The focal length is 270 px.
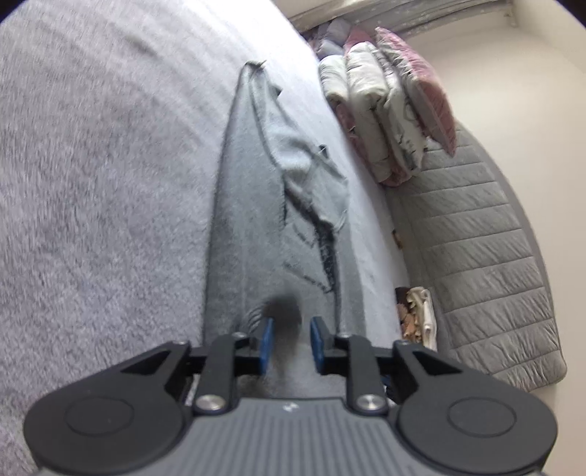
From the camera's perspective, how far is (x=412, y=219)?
1.130m

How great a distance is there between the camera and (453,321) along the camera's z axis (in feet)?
2.874

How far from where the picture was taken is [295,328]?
0.792ft

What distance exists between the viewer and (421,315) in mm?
656

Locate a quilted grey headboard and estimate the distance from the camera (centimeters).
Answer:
(487, 264), 91.1 centimeters

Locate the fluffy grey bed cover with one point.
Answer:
[91, 182]

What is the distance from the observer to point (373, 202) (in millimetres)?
885

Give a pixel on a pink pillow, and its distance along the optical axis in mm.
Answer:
(426, 86), 718 mm

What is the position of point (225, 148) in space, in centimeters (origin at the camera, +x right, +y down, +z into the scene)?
(-6.2, -10.4, 24.1)

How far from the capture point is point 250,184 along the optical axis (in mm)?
246

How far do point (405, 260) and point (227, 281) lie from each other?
3.375 feet

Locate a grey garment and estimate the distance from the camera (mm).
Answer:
(256, 204), 245 mm

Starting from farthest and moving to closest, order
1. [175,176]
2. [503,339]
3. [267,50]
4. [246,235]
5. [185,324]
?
[503,339] → [267,50] → [246,235] → [175,176] → [185,324]

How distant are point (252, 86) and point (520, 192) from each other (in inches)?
53.63

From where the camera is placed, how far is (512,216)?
36.84 inches

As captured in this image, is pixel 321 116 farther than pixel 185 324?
Yes

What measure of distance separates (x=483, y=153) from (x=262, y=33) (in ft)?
4.144

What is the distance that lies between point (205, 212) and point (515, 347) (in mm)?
1117

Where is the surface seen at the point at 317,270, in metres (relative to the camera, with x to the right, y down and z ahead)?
(0.032, 0.015, 0.322)

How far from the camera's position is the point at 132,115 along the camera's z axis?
15.1 centimetres

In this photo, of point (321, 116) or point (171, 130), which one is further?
point (321, 116)
